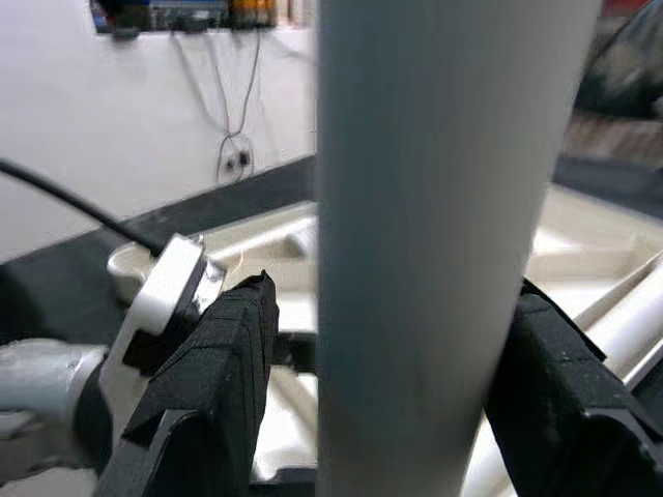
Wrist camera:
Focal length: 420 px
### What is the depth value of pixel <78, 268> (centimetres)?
44.0 centimetres.

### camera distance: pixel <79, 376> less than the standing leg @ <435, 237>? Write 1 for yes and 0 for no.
0

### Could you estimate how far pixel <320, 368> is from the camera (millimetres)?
76 millimetres.

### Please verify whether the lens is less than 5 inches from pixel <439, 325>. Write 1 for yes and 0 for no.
1

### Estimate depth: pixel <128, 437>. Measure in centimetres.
5.9 centimetres.

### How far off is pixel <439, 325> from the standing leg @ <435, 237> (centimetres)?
1.4 centimetres.

